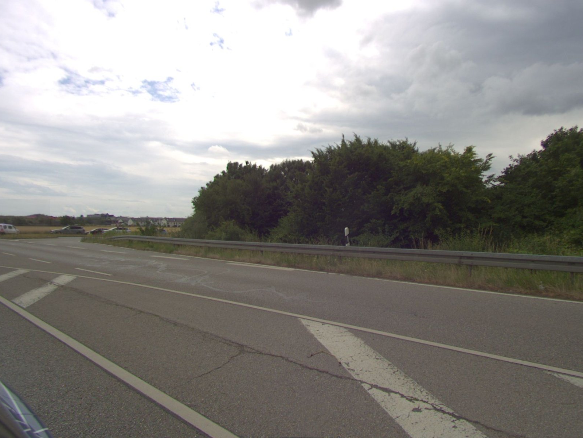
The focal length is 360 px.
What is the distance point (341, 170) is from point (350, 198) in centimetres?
156

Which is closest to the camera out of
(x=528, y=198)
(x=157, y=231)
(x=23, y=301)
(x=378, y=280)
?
(x=23, y=301)

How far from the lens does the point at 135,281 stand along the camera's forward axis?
9764 mm

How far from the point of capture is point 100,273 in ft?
37.3

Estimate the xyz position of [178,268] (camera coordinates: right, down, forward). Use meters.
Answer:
(-3.86, 1.64, 12.57)

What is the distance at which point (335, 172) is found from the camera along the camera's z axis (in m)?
19.6

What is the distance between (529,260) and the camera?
7720mm

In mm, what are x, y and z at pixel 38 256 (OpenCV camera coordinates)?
(-13254, 1886, 19389)

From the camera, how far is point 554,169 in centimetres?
1646

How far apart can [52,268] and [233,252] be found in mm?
6573

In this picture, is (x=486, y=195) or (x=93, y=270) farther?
(x=486, y=195)

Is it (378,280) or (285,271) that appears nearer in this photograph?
(378,280)

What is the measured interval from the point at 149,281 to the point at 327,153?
14.3 m

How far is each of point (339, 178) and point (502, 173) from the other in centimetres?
834

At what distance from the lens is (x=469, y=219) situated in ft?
58.0

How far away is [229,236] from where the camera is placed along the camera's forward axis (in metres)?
20.0

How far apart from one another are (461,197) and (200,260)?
1267cm

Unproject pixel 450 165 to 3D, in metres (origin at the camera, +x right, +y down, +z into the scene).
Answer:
(9.05, -2.98, 20.50)

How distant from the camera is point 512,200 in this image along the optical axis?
54.6 feet

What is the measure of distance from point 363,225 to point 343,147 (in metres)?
6.65

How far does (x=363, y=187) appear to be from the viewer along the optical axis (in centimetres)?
1929

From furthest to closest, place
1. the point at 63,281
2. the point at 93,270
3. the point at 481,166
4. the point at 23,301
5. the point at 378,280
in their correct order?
1. the point at 481,166
2. the point at 93,270
3. the point at 63,281
4. the point at 378,280
5. the point at 23,301

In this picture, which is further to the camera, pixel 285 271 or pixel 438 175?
pixel 438 175
